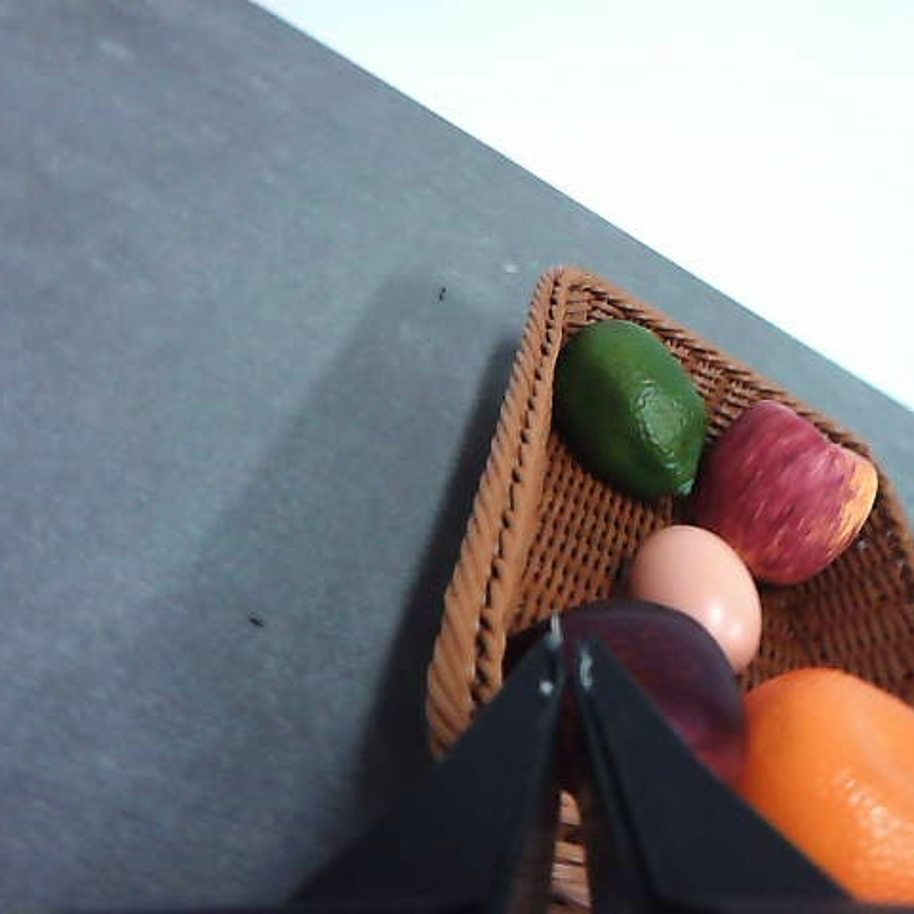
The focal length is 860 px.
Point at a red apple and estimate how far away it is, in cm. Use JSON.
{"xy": [781, 492], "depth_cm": 34.9}
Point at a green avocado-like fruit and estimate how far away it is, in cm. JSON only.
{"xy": [629, 408], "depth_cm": 35.4}
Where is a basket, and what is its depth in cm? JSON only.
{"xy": [516, 516], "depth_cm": 23.3}
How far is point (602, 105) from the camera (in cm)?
66.3
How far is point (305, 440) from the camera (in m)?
0.311
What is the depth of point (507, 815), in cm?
8.0
